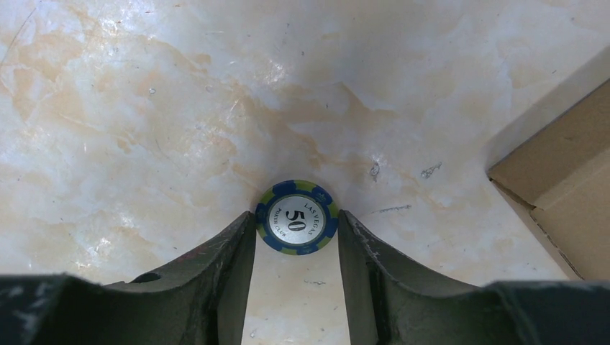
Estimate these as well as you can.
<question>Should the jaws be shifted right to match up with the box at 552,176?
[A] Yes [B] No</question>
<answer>A</answer>
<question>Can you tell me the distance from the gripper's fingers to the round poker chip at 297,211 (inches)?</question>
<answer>0.2 in</answer>
